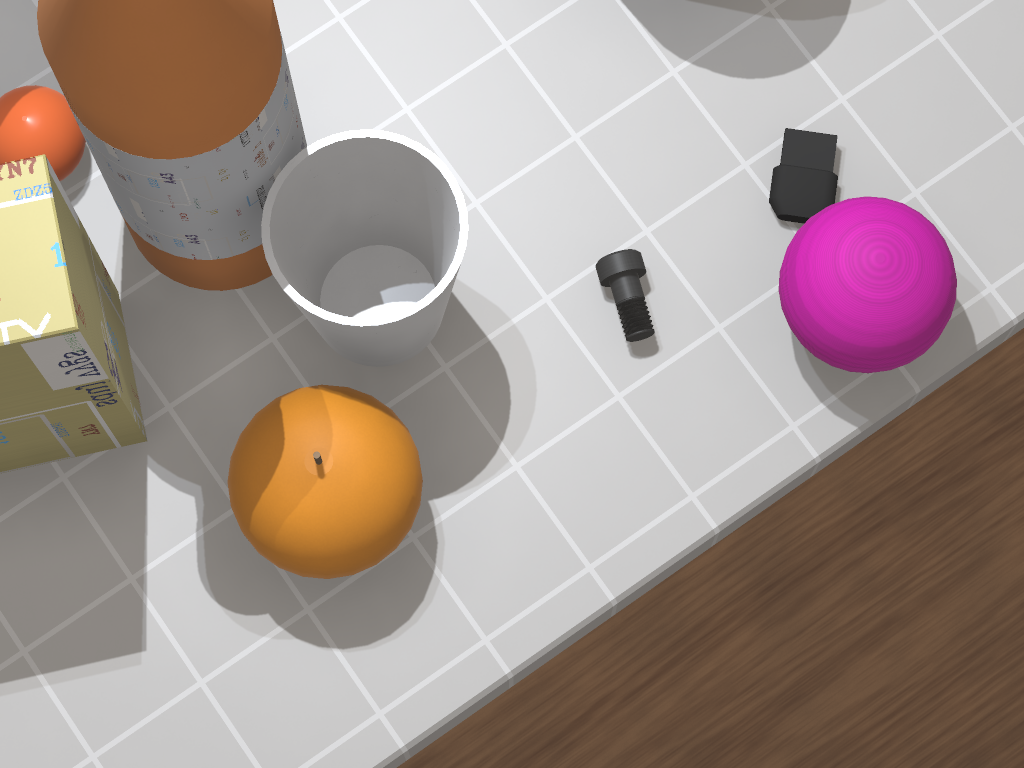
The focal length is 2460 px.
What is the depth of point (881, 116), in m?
0.98
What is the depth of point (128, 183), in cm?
85.8
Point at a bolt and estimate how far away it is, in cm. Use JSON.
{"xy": [627, 291], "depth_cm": 95.0}
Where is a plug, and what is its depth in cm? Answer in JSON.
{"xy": [804, 175], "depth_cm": 96.6}
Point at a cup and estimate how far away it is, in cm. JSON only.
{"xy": [367, 242], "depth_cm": 96.3}
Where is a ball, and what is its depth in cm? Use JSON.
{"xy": [867, 284], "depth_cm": 89.8}
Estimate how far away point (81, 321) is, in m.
0.81
